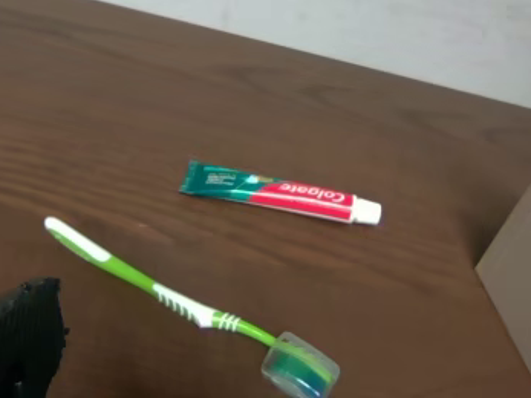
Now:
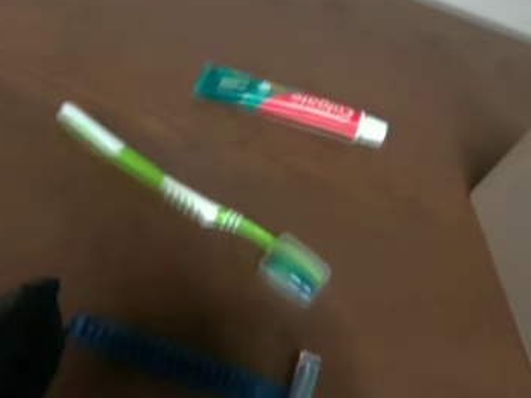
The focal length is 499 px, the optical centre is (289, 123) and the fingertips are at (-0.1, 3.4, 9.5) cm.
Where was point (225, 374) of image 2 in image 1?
out of view
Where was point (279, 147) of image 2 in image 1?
[271, 240]
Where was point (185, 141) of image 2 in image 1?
[175, 243]
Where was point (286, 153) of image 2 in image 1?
[280, 246]
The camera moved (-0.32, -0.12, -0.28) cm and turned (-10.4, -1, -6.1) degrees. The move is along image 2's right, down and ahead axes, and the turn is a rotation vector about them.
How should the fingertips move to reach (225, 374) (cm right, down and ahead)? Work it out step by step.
In image 1: out of view, so can't triangulate
Depth ≈ 23.2 cm
Right of the camera = (x - centre x) * depth / focal length = (225 - 289) * 23.2 / 499 = -3.0 cm
Down from the camera = (y - centre y) * depth / focal length = (374 - 123) * 23.2 / 499 = 11.7 cm
From the fingertips = (right, down, depth) - fingertips = (-3.0, 11.7, 23.2) - (-0.1, 3.4, 9.5) = (-2.9, 8.3, 13.7) cm
If I closed now, would that point be between the fingertips? no
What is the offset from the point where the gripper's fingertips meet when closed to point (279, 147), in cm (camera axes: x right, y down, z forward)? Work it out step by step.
In image 1: (271, 240)
Lens distortion: small
Without the rotation = (271, 240) rotated by (10.4, 1, 6.1) degrees = (273, 145)
Disparity in x = 273 - 279 = -6 px, too small to triangulate
Depth ≈ 35.1 cm
Right of the camera = (x - centre x) * depth / focal length = (279 - 289) * 35.1 / 499 = -0.7 cm
Down from the camera = (y - centre y) * depth / focal length = (147 - 123) * 35.1 / 499 = 1.7 cm
From the fingertips = (right, down, depth) - fingertips = (-0.7, 1.7, 35.1) - (-0.1, 3.4, 9.5) = (-0.6, -1.7, 25.6) cm
If I closed now, would that point be between the fingertips? no
